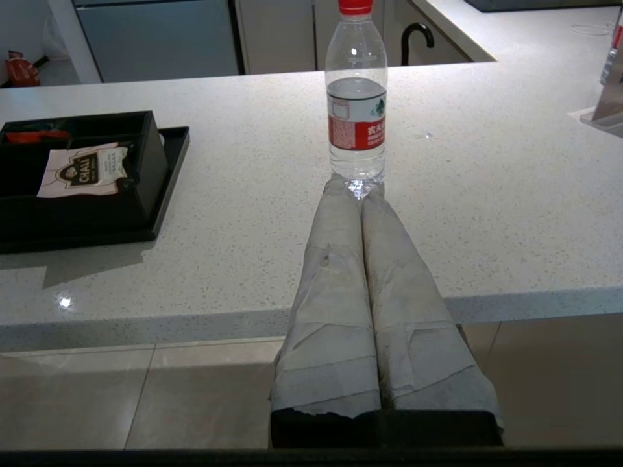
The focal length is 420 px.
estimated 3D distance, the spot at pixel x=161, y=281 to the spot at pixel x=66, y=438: 113.6 cm
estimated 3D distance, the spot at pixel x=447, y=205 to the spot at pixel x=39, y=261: 43.1 cm
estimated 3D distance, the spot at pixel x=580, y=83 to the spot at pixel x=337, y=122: 54.3 cm
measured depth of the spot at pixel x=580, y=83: 71.5 cm
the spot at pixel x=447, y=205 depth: 46.4 cm
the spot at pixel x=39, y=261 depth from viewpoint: 42.8 cm
